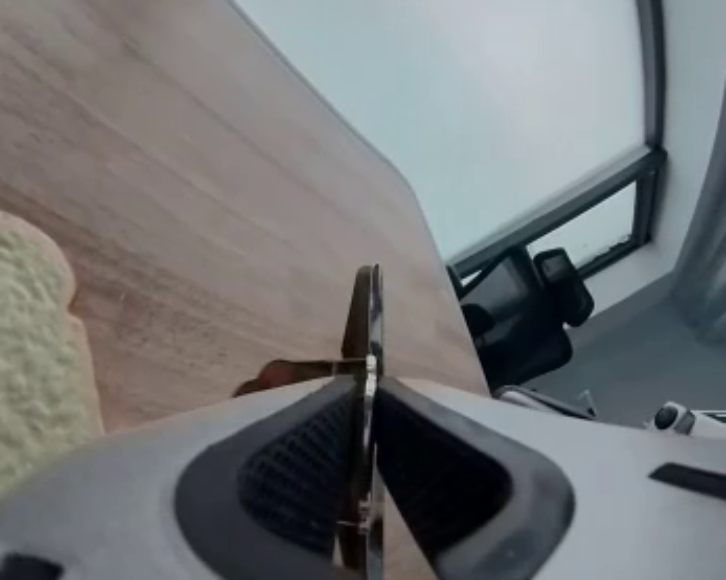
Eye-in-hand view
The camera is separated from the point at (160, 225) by 14.8 cm.
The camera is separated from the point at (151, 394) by 11.8 cm.
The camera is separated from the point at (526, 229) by 146.0 cm.
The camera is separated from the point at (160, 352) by 12.7 cm.
